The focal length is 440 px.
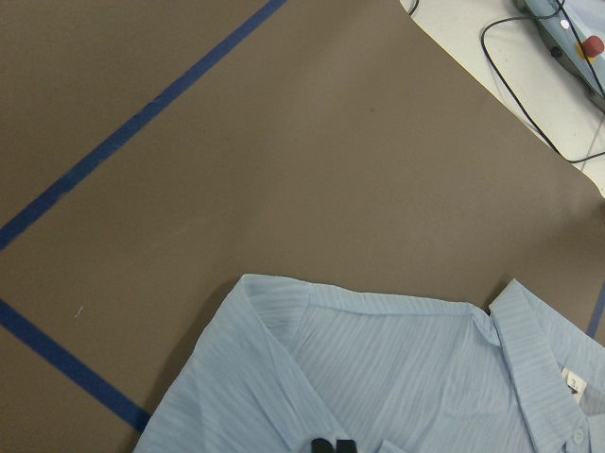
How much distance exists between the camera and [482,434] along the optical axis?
0.324 meters

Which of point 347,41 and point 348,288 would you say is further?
point 347,41

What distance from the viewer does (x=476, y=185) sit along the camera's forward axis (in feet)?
1.289

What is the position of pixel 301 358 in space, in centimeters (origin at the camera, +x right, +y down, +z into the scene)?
(-0.1, 8.6, 29.3)

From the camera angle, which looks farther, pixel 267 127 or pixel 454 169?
pixel 454 169

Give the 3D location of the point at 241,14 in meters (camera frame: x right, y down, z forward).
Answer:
(-0.049, -0.173, 0.354)

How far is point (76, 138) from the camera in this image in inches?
11.09

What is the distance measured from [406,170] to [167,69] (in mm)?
203

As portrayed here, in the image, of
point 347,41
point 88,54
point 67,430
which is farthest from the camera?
point 347,41

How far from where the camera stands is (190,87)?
12.61 inches

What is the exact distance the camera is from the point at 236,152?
31.9 centimetres

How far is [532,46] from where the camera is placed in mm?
647

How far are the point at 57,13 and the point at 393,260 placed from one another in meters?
0.298

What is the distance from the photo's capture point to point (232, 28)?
1.138 ft

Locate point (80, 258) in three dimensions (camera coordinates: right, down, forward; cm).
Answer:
(-13.3, 1.7, 26.4)

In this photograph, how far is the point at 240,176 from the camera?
315mm

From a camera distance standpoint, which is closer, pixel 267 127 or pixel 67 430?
pixel 67 430

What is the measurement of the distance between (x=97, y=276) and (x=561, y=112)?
25.30 inches

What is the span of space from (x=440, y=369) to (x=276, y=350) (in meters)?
0.129

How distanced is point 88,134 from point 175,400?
0.580 ft

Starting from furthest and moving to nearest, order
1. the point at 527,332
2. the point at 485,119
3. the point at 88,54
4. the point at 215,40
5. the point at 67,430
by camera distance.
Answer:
the point at 485,119 > the point at 527,332 > the point at 215,40 > the point at 88,54 > the point at 67,430

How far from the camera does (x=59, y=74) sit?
11.38 inches

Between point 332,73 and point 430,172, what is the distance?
0.119m
